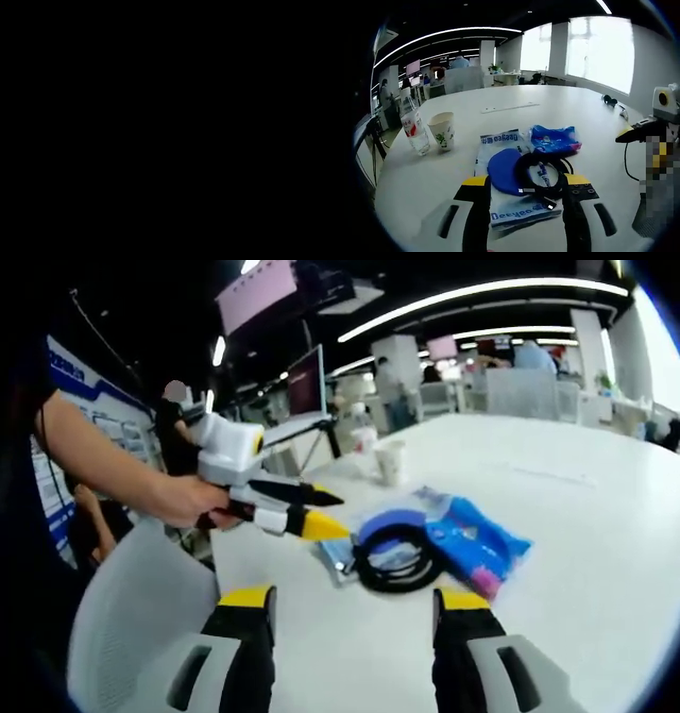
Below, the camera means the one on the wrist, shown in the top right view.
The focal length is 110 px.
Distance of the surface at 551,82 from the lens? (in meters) About 2.592 meters.
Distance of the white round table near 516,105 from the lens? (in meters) About 0.530 meters.
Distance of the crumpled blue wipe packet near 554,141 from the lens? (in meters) About 0.264 meters.
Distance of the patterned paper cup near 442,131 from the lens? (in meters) About 0.202 meters.
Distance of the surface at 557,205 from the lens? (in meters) About 0.141 meters.
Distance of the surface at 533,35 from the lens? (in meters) About 2.955 meters.
